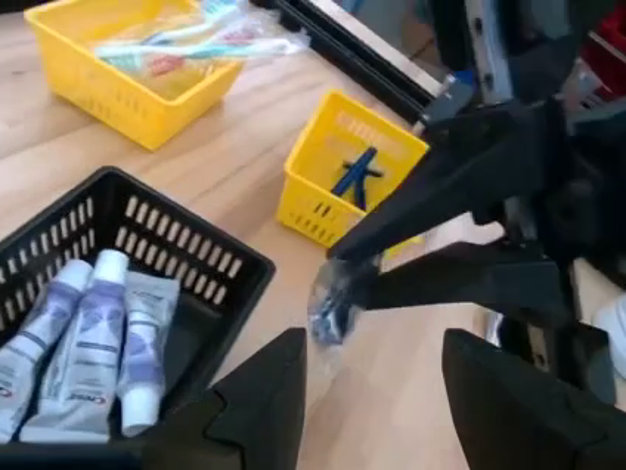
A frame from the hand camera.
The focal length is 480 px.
Hit the black basket @ (115, 215) sideways toward the farthest side edge of the frame. Which way is that, left or right?
Options: right | left
=> right
Starting at the middle of the photo, does the path to the black basket @ (115, 215) head away from or towards the right border?
Options: towards | away from
=> away from
